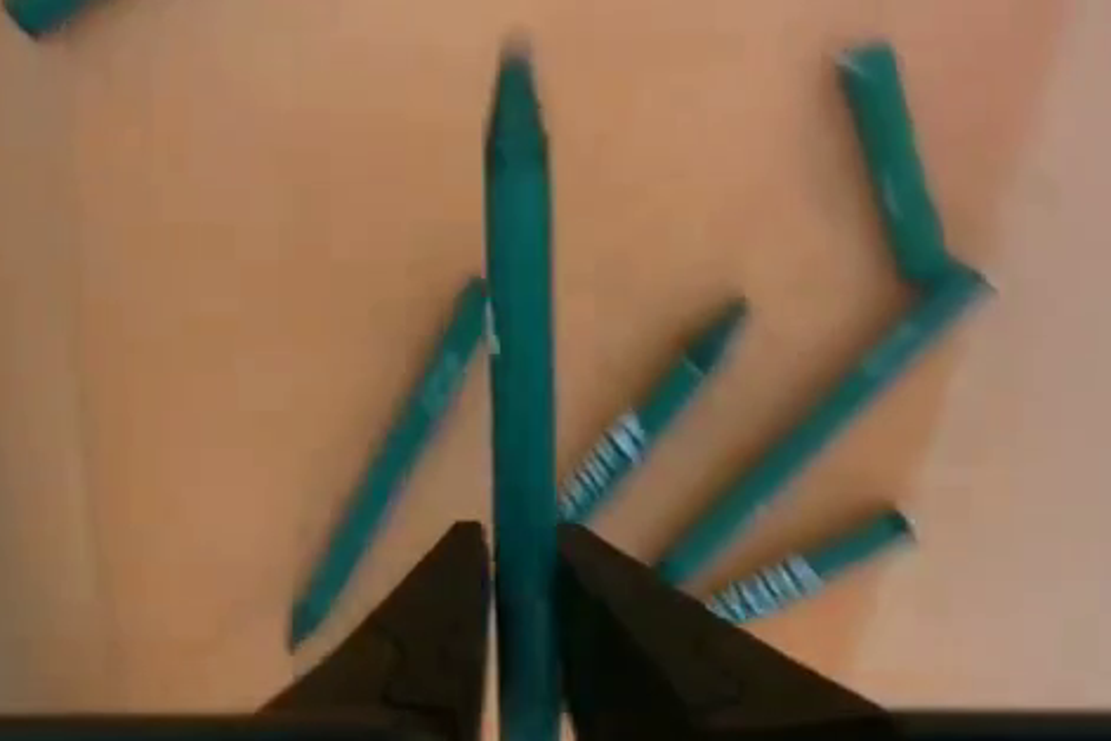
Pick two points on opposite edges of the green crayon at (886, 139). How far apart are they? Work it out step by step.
True size ≈ 4.2 cm
Edge pixels: (861, 46), (927, 285)
Size in pixels = √((927 - 861)² + (285 - 46)²) = 248 px
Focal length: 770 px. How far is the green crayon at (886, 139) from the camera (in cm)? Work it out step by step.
Depth = focal length · true size / size in pixels = 770 · 4.2 / 248 = 13.0 cm
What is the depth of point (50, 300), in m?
0.14
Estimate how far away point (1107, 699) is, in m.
0.17
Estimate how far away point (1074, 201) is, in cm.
12.9
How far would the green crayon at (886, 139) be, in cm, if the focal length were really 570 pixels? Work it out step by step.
Depth = focal length · true size / size in pixels = 570 · 4.2 / 248 = 9.7 cm
